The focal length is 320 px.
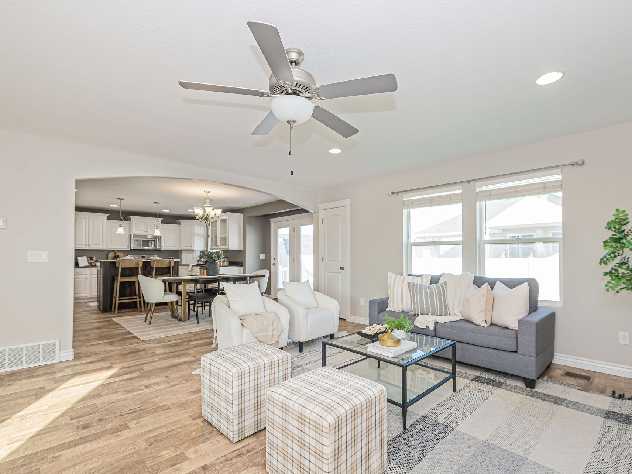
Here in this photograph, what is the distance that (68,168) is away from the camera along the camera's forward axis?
151 inches

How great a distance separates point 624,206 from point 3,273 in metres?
6.33

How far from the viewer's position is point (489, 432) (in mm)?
2169

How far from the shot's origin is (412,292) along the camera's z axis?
3853 mm

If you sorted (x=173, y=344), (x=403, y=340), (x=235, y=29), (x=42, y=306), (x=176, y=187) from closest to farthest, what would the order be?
(x=235, y=29), (x=403, y=340), (x=42, y=306), (x=173, y=344), (x=176, y=187)

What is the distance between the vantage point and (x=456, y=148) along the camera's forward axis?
150 inches

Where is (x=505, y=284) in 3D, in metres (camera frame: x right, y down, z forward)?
(2.14, 0.54, 3.56)

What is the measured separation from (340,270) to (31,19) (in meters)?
4.82

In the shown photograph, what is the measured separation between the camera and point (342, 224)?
5.82m

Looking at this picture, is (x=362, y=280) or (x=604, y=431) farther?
(x=362, y=280)

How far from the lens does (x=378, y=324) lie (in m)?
3.91

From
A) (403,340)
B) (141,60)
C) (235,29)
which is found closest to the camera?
(235,29)

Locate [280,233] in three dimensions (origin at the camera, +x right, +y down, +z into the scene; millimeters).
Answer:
(-940, -106, 8819)

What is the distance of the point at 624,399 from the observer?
2.57m

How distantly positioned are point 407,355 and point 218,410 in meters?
1.42

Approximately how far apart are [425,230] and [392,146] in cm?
154

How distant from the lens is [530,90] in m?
2.47

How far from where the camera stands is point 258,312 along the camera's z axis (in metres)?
3.77

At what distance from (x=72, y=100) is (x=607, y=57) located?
13.0ft

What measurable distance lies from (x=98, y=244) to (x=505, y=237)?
9.68 m

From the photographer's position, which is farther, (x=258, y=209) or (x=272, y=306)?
(x=258, y=209)

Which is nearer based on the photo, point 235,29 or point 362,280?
point 235,29

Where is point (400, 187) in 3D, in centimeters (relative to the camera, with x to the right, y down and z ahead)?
(131, -76, 494)
